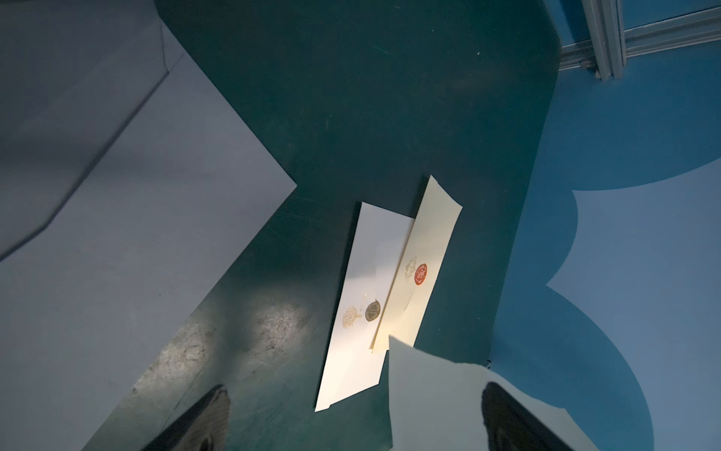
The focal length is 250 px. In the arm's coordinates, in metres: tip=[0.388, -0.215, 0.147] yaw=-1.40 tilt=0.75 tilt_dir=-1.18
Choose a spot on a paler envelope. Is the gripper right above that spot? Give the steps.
Paler envelope: at (359, 363)
Where the gripper would land: (237, 270)
Gap right in the image ≈ 0.123 m
Gap up in the image ≈ -0.156 m
Image right, in the arm's axes = (cos(yaw), sin(yaw)) = (cos(-1.40), sin(-1.40)) = (0.170, -0.985)
Image up, in the arm's axes = (-sin(yaw), cos(yaw)) = (0.985, 0.170)
Move = gap right × image right + gap up × image up = 0.123 × (0.170, -0.985) + (-0.156) × (0.985, 0.170) = (-0.133, -0.148) m
New position = tip + move = (0.388, -0.215) + (-0.133, -0.148) = (0.255, -0.363) m
Length of the move = √((-0.133)² + (-0.148)²) = 0.199 m
Lined up (within 0.02 m)? 0.199 ≥ 0.02, so no
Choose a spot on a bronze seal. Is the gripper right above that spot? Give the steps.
Bronze seal: at (372, 311)
Where the gripper would land: (237, 270)
Gap right in the image ≈ 0.141 m
Gap up in the image ≈ -0.093 m
Image right, in the arm's axes = (cos(yaw), sin(yaw)) = (cos(-1.40), sin(-1.40)) = (0.170, -0.985)
Image up, in the arm's axes = (-sin(yaw), cos(yaw)) = (0.985, 0.170)
Move = gap right × image right + gap up × image up = 0.141 × (0.170, -0.985) + (-0.093) × (0.985, 0.170) = (-0.068, -0.155) m
New position = tip + move = (0.388, -0.215) + (-0.068, -0.155) = (0.320, -0.370) m
Length of the move = √((-0.068)² + (-0.155)²) = 0.169 m
Lined up (within 0.02 m)? 0.169 ≥ 0.02, so no
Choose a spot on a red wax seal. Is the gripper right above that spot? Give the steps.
Red wax seal: at (420, 274)
Where the gripper would land: (237, 270)
Gap right in the image ≈ 0.236 m
Gap up in the image ≈ -0.077 m
Image right, in the arm's axes = (cos(yaw), sin(yaw)) = (cos(-1.40), sin(-1.40)) = (0.170, -0.985)
Image up, in the arm's axes = (-sin(yaw), cos(yaw)) = (0.985, 0.170)
Move = gap right × image right + gap up × image up = 0.236 × (0.170, -0.985) + (-0.077) × (0.985, 0.170) = (-0.036, -0.246) m
New position = tip + move = (0.388, -0.215) + (-0.036, -0.246) = (0.352, -0.461) m
Length of the move = √((-0.036)² + (-0.246)²) = 0.249 m
Lined up (within 0.02 m)? 0.249 ≥ 0.02, so no
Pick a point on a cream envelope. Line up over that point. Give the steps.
Cream envelope: at (433, 230)
Where the gripper would land: (237, 270)
Gap right in the image ≈ 0.260 m
Gap up in the image ≈ -0.021 m, after correcting for the viewing angle (in raw pixels, the point is above the landing spot)
Image right, in the arm's axes = (cos(yaw), sin(yaw)) = (cos(-1.40), sin(-1.40)) = (0.170, -0.985)
Image up, in the arm's axes = (-sin(yaw), cos(yaw)) = (0.985, 0.170)
Move = gap right × image right + gap up × image up = 0.260 × (0.170, -0.985) + (-0.021) × (0.985, 0.170) = (0.024, -0.260) m
New position = tip + move = (0.388, -0.215) + (0.024, -0.260) = (0.412, -0.475) m
Length of the move = √(0.024² + (-0.260)²) = 0.261 m
Lined up to begin with (within 0.02 m)? 0.261 ≥ 0.02, so no
